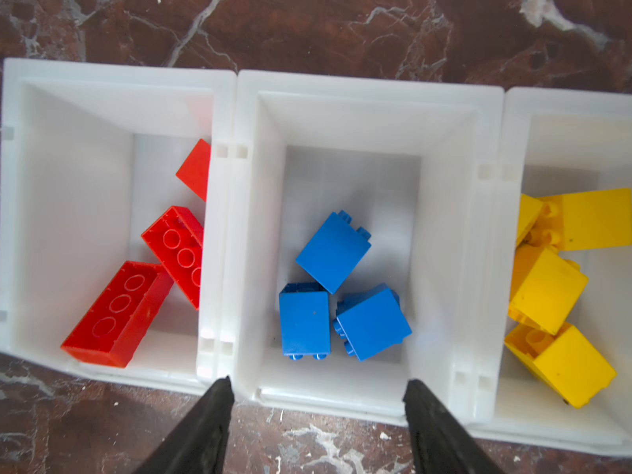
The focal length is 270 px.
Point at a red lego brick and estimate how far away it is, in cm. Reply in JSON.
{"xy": [104, 338], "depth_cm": 16.1}
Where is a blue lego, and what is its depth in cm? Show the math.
Location: (331, 255)
Endpoints: (314, 277), (352, 228)
Size in the image = √((352 - 314)² + (277 - 228)²) = 62 px
True size ≈ 3.8 cm
Depth = focal length × true size / size in the image = 270 × 3.8 / 62 = 16.5 cm
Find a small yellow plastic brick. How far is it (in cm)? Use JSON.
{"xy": [563, 359], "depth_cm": 16.2}
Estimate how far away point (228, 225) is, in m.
0.13
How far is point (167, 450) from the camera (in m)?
0.06
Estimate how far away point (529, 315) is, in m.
0.16
